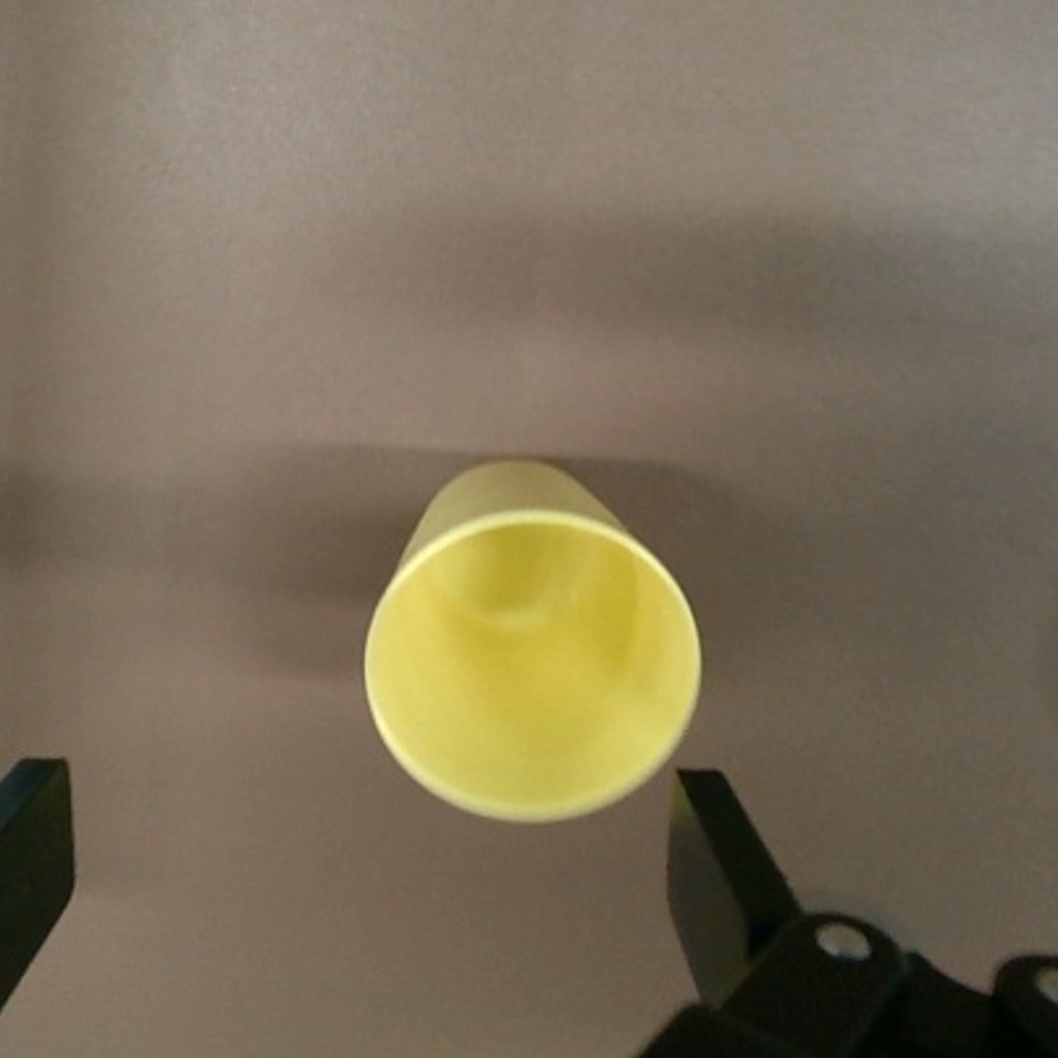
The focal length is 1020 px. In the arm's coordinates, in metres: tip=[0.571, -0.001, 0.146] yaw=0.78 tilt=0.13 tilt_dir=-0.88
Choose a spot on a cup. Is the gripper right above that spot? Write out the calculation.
Cup: pixel (534, 678)
Going straight down, the gripper lands at: (397, 617)
Offset right in the image ≈ 0.037 m
Offset up in the image ≈ -0.035 m
Image right, in the arm's axes = (cos(yaw), sin(yaw)) = (cos(0.78), sin(0.78)) = (0.711, 0.703)
Image up, in the arm's axes = (-sin(yaw), cos(yaw)) = (-0.703, 0.711)
Move = offset right × image right + offset up × image up = 0.037 × (0.711, 0.703) + (-0.035) × (-0.703, 0.711) = (0.051, 0.001) m
Goal = tip + move = (0.571, -0.001) + (0.051, 0.001) = (0.622, 0.000) m
Distance to move = √(0.051² + 0.001²) = 0.051 m
Lined up (within 0.02 m)? 0.051 ≥ 0.02, so no
